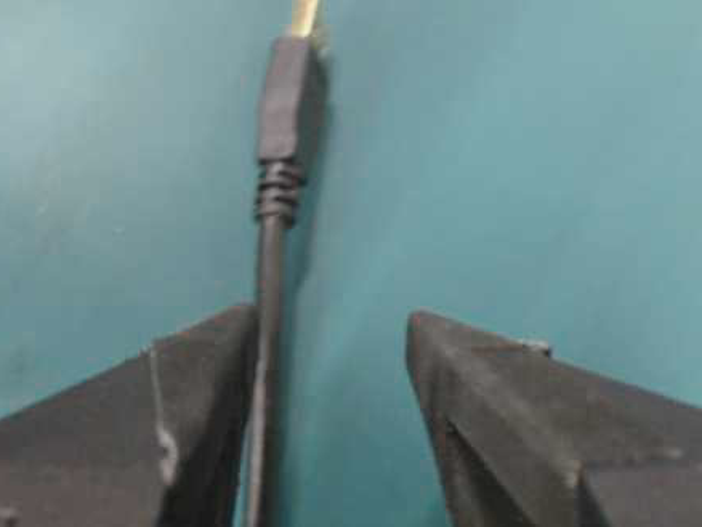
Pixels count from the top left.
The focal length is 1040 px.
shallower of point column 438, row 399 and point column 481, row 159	point column 438, row 399
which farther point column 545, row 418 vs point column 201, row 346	point column 201, row 346
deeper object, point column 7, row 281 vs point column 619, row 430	point column 7, row 281
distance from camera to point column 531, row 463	10.5 cm
